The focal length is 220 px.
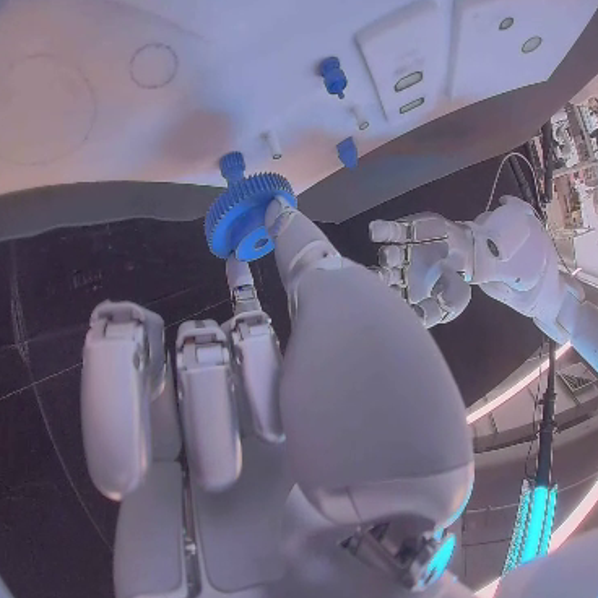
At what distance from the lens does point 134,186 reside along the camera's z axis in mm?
142

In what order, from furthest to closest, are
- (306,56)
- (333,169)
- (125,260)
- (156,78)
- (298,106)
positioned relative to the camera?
(125,260) > (333,169) > (298,106) > (306,56) > (156,78)

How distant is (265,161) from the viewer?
20.6cm

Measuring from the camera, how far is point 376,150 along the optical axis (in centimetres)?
26.1

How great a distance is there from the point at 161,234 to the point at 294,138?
0.643 meters

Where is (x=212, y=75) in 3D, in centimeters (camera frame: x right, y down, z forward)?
(-4.8, -9.7, 9.0)

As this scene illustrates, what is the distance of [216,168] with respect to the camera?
0.181 m

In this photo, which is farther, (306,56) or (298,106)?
(298,106)

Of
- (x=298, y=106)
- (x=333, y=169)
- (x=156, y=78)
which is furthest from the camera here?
(x=333, y=169)

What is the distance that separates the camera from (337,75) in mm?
107

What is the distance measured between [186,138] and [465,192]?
73.6 cm

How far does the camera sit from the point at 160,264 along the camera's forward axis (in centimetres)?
63.3

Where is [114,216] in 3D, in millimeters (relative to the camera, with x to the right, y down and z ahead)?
(-183, -65, 166)

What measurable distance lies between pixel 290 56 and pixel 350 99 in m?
0.074

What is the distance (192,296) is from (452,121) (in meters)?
0.788

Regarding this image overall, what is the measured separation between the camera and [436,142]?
27.4 centimetres

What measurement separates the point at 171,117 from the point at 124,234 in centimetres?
63.4

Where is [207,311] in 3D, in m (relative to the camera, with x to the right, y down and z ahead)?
(-0.331, 0.035, 0.751)

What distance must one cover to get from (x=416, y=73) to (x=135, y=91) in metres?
0.186

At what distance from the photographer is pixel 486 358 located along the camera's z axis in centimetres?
88.0

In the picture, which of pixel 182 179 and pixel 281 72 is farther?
pixel 182 179

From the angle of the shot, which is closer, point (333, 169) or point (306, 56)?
point (306, 56)

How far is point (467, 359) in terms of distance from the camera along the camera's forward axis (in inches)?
36.06
